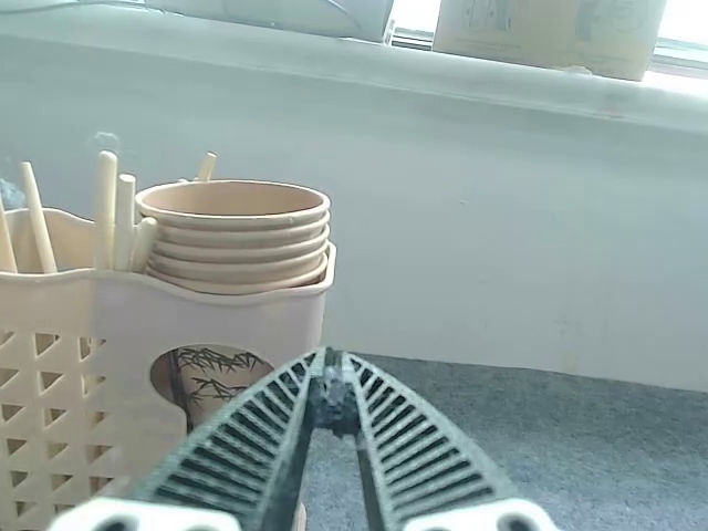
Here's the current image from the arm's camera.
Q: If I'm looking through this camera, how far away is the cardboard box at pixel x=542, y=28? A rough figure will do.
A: Roughly 41 centimeters.
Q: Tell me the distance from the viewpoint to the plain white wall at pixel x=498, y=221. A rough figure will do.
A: Roughly 45 centimeters.
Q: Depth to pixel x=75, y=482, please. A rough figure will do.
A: Roughly 20 centimeters.
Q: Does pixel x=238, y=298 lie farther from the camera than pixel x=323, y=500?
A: No.
